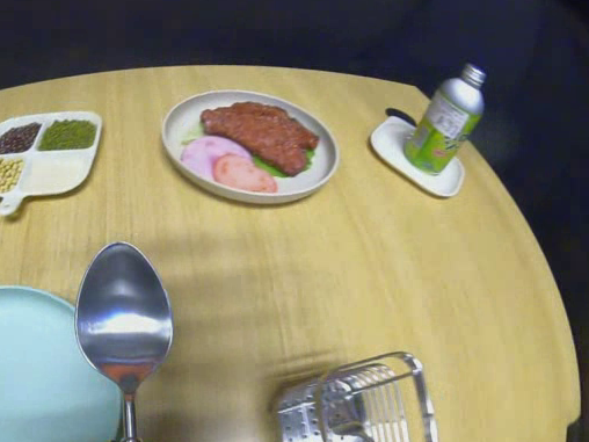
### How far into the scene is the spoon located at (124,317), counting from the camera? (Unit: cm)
I'd estimate 13.6 centimetres.

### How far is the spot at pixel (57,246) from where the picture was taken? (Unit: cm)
Estimated at 32.0 centimetres.

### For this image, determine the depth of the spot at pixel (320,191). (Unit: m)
It's about 0.444 metres away.

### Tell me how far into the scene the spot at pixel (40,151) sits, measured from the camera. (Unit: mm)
It's 384 millimetres away.

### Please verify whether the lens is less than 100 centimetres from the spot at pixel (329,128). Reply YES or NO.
YES

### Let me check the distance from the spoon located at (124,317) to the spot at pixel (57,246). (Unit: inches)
roughly 9.7 inches

